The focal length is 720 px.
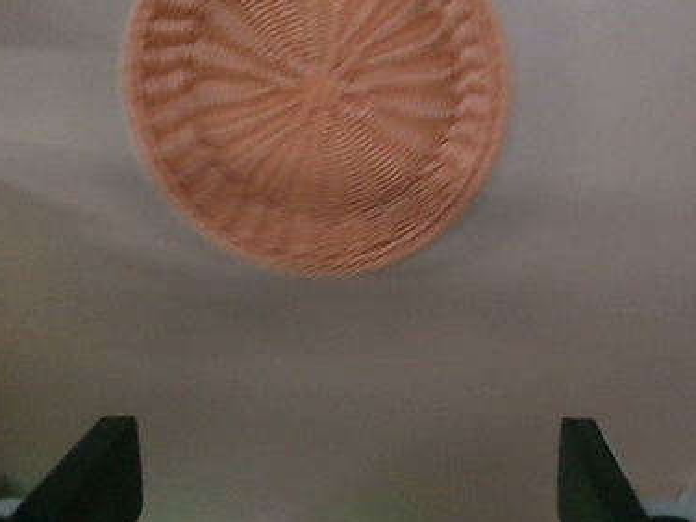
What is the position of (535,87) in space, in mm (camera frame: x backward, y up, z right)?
(-570, 142, 154)

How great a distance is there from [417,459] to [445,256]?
0.669 feet

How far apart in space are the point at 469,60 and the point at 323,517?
0.458 m

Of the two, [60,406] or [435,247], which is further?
[60,406]

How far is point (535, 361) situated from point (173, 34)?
41.6 cm

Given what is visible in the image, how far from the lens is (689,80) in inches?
21.85

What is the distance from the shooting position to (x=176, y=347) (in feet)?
2.230

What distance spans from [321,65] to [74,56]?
207mm

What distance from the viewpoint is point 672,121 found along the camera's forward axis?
56.7cm

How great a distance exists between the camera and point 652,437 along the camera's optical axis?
2.165 feet

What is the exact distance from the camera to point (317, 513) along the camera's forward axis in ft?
2.369

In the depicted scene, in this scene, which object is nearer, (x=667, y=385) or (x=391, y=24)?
(x=391, y=24)

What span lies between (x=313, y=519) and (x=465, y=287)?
28.0 centimetres

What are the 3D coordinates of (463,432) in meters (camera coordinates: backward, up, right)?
(-0.678, -0.159, 0.109)

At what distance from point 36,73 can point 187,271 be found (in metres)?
0.209

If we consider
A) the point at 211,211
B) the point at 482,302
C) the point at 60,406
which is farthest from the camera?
the point at 60,406

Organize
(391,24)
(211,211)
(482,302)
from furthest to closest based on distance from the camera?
1. (482,302)
2. (211,211)
3. (391,24)

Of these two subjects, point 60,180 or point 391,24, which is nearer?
point 391,24

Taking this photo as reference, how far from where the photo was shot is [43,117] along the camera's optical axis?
622mm

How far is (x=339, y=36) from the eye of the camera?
56.3cm

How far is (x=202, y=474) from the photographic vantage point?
72.1 cm

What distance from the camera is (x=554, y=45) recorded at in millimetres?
558

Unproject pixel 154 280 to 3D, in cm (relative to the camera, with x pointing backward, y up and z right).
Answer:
(-66.1, -1.6, -17.1)
